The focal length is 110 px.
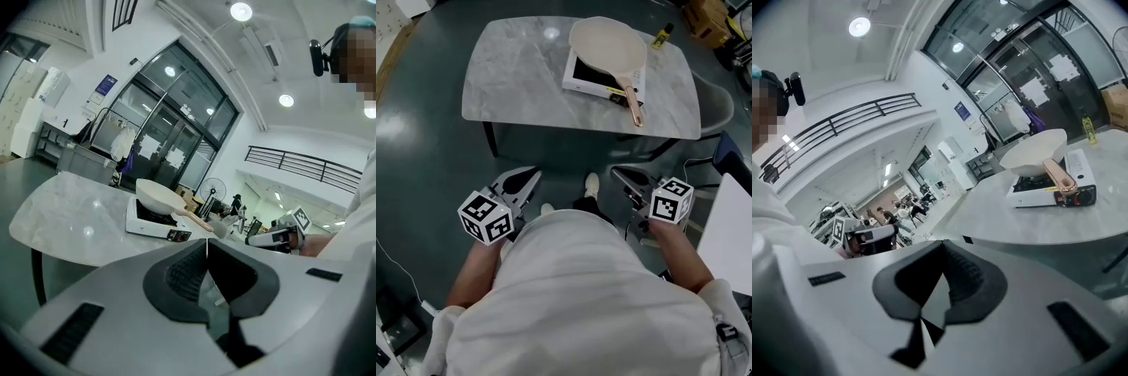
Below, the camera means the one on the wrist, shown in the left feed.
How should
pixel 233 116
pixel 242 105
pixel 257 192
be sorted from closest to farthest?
pixel 242 105 < pixel 233 116 < pixel 257 192

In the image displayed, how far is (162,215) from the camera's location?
59.7 centimetres

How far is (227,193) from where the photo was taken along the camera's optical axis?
4.502 meters

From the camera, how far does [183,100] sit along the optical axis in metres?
2.801

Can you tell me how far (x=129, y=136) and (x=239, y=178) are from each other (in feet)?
14.504

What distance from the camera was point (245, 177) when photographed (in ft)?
15.672

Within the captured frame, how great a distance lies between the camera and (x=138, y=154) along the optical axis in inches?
108.93

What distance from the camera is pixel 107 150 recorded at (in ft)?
7.728

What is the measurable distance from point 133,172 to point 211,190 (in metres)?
2.207

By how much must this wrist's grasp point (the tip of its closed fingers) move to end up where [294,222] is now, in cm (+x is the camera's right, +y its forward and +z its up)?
(24.6, 9.4, -4.0)

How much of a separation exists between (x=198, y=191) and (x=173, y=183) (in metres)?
1.064

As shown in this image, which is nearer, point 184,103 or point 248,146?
point 184,103

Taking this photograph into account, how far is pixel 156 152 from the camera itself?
2967 mm

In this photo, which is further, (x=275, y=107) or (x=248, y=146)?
(x=248, y=146)

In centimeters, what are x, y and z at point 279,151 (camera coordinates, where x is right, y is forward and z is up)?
(337.0, 317.9, 141.5)

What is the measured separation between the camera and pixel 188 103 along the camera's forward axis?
291.5 centimetres

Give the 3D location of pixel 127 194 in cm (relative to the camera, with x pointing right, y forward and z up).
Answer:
(-47.5, 84.9, -4.9)

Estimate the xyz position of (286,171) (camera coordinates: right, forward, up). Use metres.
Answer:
(3.308, 2.878, 0.571)

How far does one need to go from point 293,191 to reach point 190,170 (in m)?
3.717

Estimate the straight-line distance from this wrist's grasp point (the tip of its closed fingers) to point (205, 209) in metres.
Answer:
3.565

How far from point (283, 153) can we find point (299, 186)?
1.412 meters

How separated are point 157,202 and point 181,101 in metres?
3.482

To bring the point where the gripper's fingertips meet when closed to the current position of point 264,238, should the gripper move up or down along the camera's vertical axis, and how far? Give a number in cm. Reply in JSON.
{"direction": "down", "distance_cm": 6.3}

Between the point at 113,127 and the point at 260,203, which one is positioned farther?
the point at 260,203

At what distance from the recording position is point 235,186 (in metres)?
4.654

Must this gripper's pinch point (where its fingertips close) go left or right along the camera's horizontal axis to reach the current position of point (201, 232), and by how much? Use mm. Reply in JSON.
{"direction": "right", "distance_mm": 76}

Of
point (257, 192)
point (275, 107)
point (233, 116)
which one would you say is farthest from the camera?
point (257, 192)
